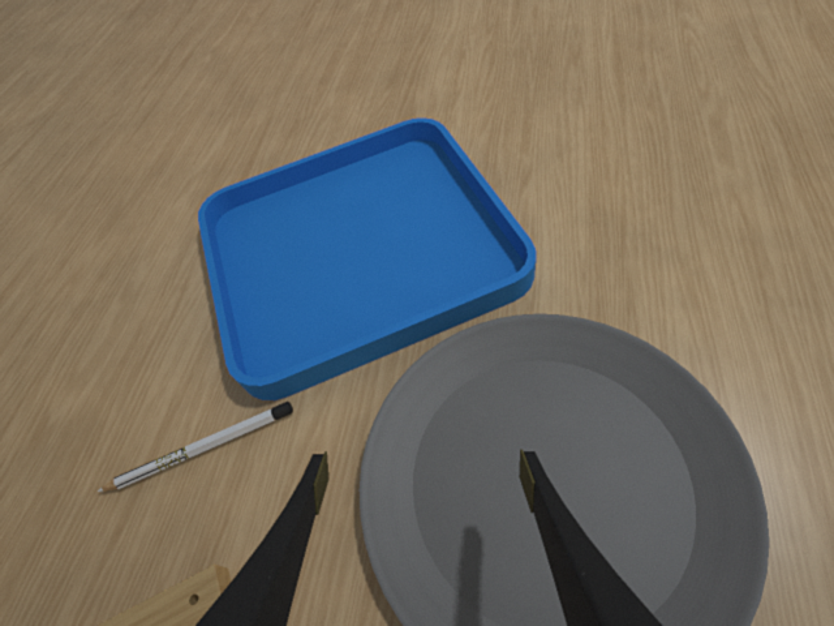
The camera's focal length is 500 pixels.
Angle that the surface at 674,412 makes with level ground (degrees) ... 22
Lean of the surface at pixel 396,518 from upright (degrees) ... 68
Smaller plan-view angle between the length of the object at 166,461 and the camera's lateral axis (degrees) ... 23
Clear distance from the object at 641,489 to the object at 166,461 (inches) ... 2
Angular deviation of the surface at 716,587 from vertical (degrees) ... 67
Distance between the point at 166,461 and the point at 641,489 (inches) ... 9
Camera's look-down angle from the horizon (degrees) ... 55
